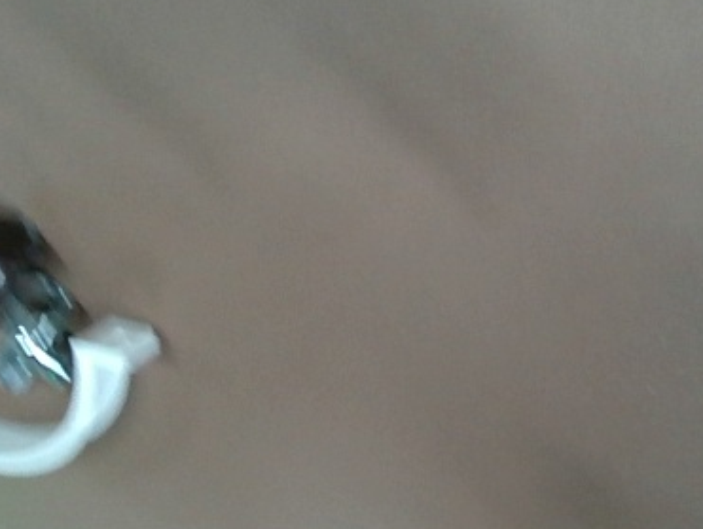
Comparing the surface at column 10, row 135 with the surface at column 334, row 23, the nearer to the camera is the surface at column 334, row 23.
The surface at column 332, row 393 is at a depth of 32.4 cm.
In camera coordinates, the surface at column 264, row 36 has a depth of 27.1 cm.
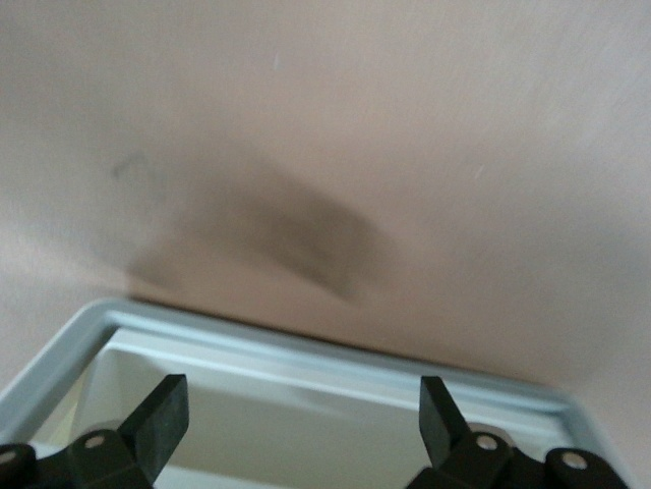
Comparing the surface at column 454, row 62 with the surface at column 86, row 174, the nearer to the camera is the surface at column 454, row 62.
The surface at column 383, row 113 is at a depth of 15.7 cm.
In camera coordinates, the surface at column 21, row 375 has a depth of 16.6 cm.
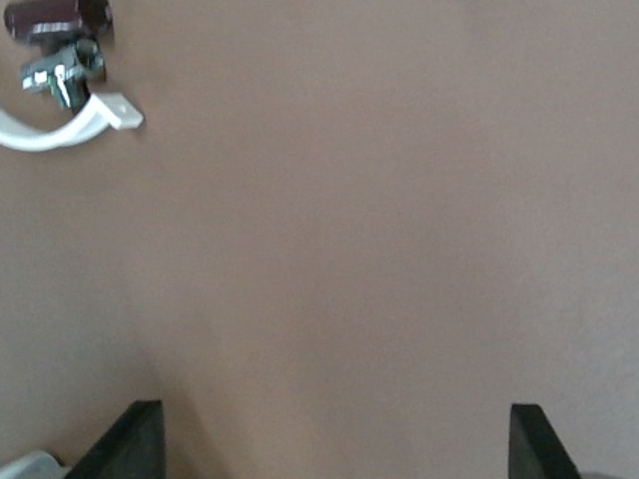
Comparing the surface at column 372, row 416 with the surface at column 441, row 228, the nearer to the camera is the surface at column 441, row 228.
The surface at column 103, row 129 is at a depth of 42.0 cm.
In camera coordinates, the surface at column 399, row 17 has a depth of 32.6 cm.
